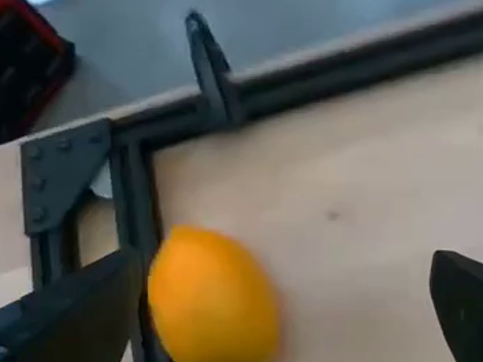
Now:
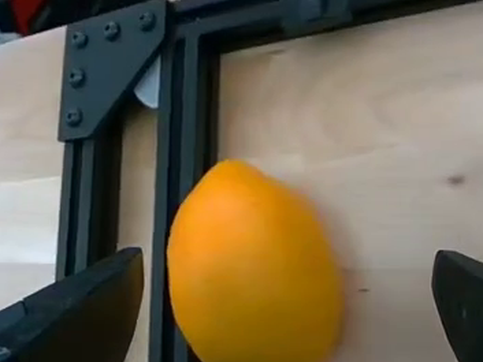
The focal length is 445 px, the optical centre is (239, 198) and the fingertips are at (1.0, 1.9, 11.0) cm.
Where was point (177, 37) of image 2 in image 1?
[120, 144]
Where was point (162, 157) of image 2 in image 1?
[122, 233]
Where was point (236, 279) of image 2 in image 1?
[209, 299]
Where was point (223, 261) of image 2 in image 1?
[198, 288]
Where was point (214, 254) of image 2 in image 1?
[191, 285]
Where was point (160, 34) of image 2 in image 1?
[107, 144]
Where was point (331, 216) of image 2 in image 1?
[256, 254]
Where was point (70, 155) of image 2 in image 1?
[36, 245]
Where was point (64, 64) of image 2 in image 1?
[23, 175]
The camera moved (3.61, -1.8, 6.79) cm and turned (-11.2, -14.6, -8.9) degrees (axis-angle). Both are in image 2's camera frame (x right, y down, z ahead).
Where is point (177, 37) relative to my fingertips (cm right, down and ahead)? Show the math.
Match in image 1: (120, 144)
Lens distortion: small
Corrected for the turn = (120, 144) rotated by (11.2, 14.6, 8.9) degrees = (250, 46)
Parallax in x = 250 - 177 = 73 px
Pixels from centre = 250 - 239 = 11 px
Depth = (focal length * move right - pixels from centre * move ahead) / parallax = (445 * 3.61 - 11 * 6.79) / 73 = (1606.45 - 74.69) / 73 = 1531.76 / 73 = 21.0 cm
Right of the camera = (x - centre x) * depth / focal length = (177 - 239) * 21.0 / 445 = -2.9 cm
Down from the camera = (y - centre y) * depth / focal length = (37 - 198) * 21.0 / 445 = -7.6 cm
From the fingertips = (right, down, depth) - fingertips = (-2.9, -7.6, 21.0) - (1.0, 1.9, 11.0) = (-3.9, -9.5, 10.0) cm
Is that point where the fingertips would close? no
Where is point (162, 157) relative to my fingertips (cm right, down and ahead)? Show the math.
Match in image 1: (122, 233)
Lens distortion: small
Corrected for the turn = (122, 233) rotated by (11.2, 14.6, 8.9) degrees = (240, 136)
Parallax in x = 240 - 162 = 78 px
Pixels from centre = 240 - 239 = 1 px
Depth = (focal length * move right - pixels from centre * move ahead) / parallax = (445 * 3.61 - 1 * 6.79) / 78 = (1606.45 - 6.79) / 78 = 1599.66 / 78 = 20.5 cm
Right of the camera = (x - centre x) * depth / focal length = (162 - 239) * 20.5 / 445 = -3.5 cm
Down from the camera = (y - centre y) * depth / focal length = (157 - 198) * 20.5 / 445 = -1.9 cm
From the fingertips = (right, down, depth) - fingertips = (-3.5, -1.9, 20.5) - (1.0, 1.9, 11.0) = (-4.5, -3.8, 9.5) cm
Is that point where the fingertips would close? no
